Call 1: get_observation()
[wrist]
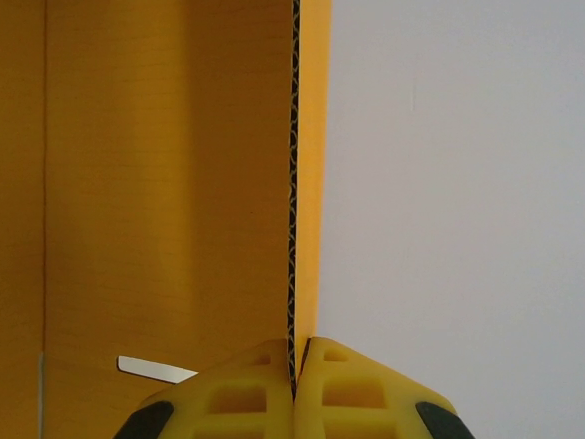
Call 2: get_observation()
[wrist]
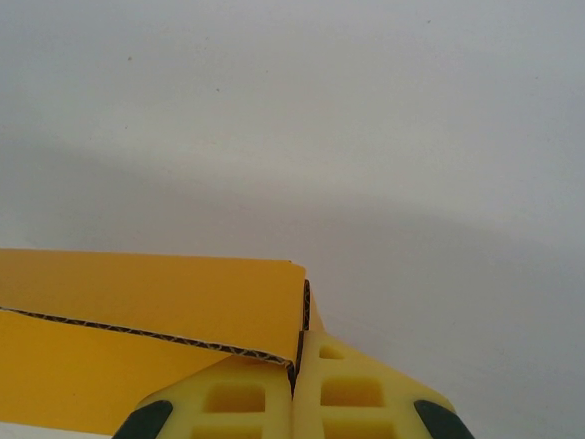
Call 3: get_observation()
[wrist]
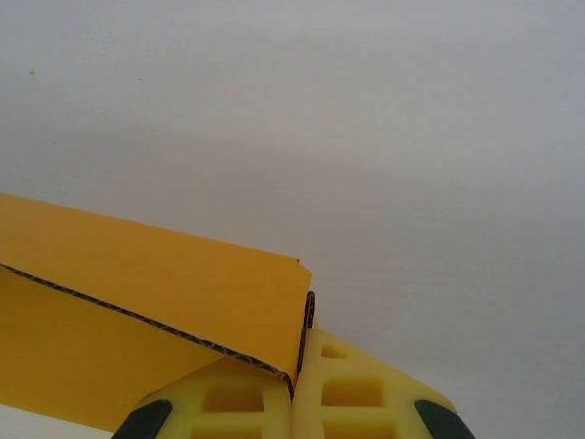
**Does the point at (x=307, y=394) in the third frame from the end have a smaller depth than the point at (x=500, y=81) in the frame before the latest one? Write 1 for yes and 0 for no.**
1

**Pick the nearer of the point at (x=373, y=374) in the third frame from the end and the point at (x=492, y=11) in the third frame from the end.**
point at (x=373, y=374) in the third frame from the end

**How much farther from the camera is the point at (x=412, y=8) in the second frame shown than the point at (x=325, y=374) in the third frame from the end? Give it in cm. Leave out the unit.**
19.8

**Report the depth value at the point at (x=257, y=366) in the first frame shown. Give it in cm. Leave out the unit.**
7.7

